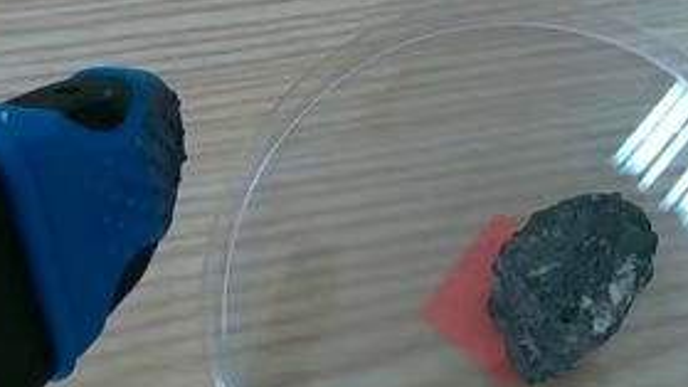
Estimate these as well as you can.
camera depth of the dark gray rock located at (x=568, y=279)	14.8 centimeters
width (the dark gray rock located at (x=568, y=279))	2.9 centimeters
